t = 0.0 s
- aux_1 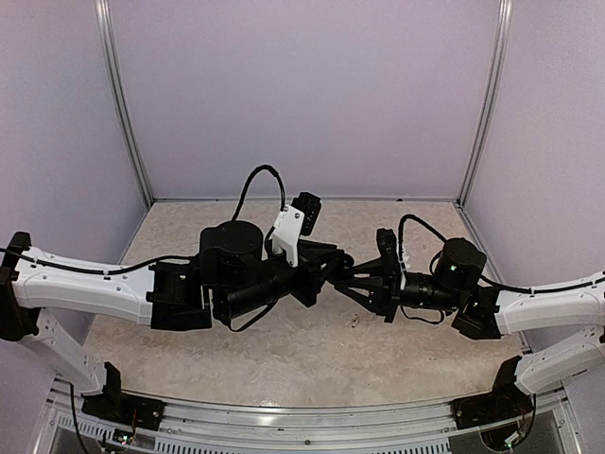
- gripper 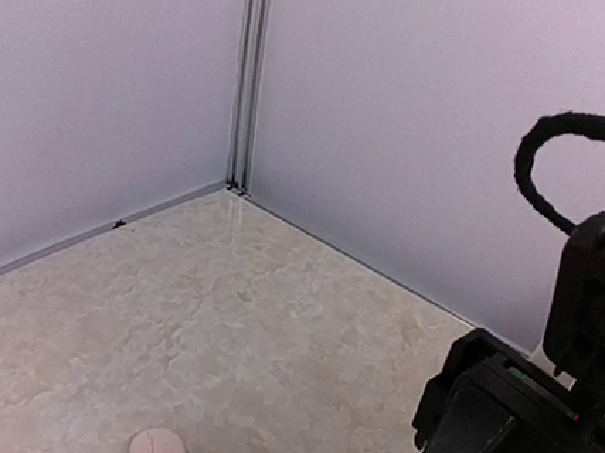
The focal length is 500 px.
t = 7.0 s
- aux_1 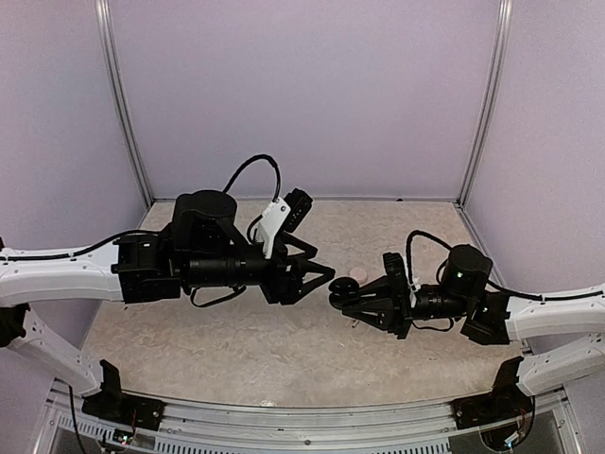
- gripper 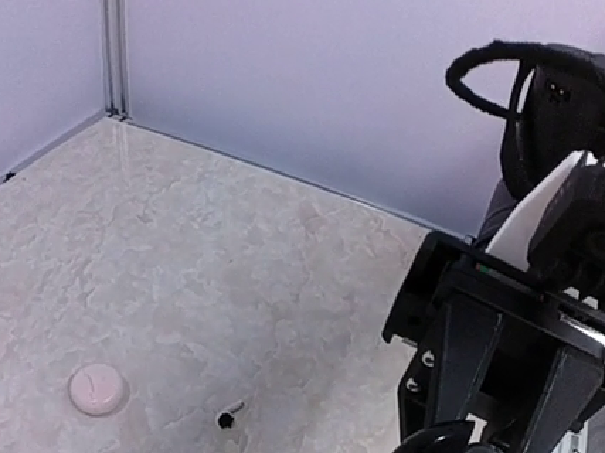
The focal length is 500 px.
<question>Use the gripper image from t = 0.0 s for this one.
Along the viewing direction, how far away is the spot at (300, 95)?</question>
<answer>786 millimetres</answer>
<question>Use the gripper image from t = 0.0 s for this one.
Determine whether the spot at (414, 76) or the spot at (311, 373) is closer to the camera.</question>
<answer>the spot at (311, 373)</answer>
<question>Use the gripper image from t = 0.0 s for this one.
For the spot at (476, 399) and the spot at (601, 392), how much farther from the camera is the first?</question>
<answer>22 millimetres</answer>
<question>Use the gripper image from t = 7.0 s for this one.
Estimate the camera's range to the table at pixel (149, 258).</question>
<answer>546 millimetres</answer>
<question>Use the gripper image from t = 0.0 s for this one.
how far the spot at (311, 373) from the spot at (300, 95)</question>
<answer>456 millimetres</answer>
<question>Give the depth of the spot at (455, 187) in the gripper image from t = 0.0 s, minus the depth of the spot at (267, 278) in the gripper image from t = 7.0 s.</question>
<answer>116 millimetres</answer>
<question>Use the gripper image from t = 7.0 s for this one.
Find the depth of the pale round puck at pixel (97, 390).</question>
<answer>390 millimetres</answer>
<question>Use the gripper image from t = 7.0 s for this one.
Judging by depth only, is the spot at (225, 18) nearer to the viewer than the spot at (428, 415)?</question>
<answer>no</answer>
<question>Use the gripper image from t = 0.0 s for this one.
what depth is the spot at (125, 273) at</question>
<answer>615 millimetres</answer>
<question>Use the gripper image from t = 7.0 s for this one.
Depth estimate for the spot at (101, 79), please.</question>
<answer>803 millimetres</answer>
